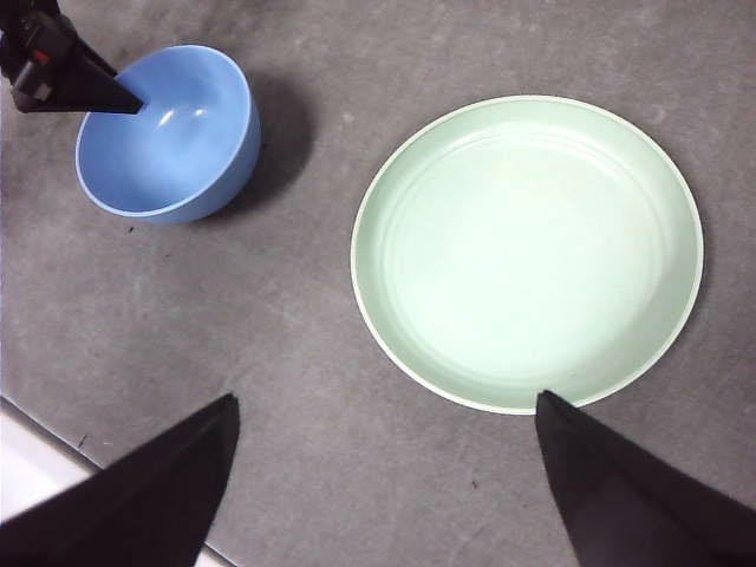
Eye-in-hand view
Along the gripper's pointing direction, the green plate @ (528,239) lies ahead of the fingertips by 219mm.
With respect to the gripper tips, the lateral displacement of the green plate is 89mm right.
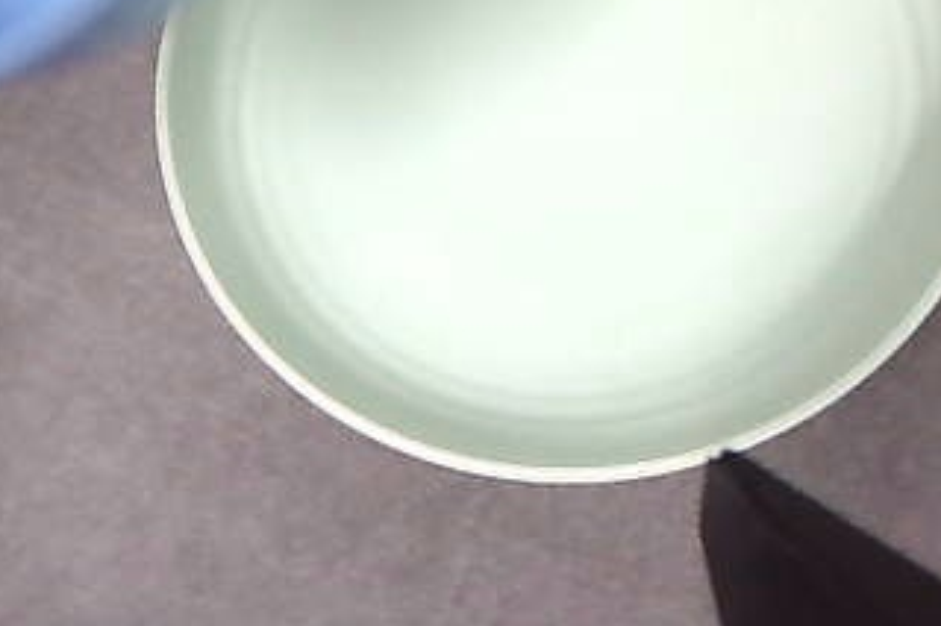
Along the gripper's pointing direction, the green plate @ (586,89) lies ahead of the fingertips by 217mm.
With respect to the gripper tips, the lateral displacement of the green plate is 64mm right.
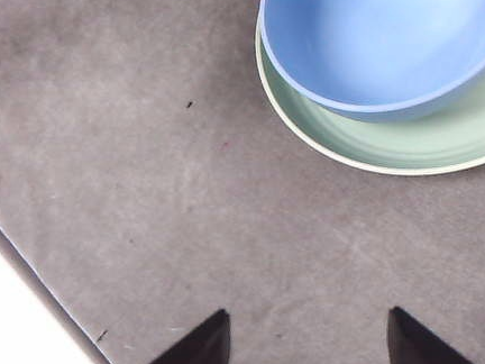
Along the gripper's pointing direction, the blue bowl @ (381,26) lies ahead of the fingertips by 223mm.
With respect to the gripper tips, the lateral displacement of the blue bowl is 45mm right.
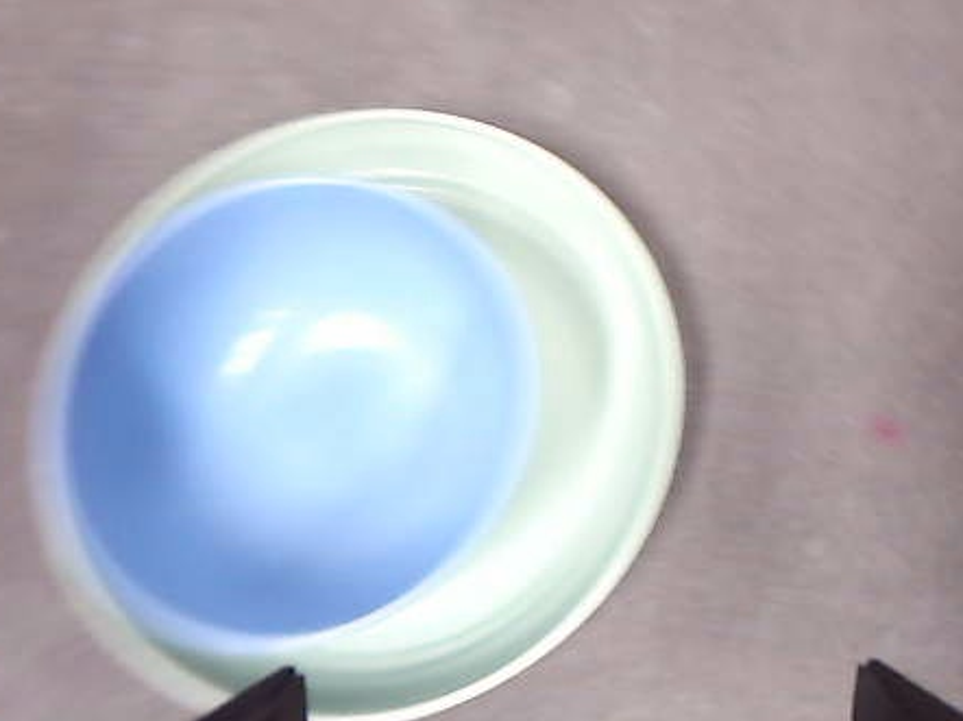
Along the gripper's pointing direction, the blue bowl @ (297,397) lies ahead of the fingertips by 217mm.
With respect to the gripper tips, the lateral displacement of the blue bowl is 97mm left.
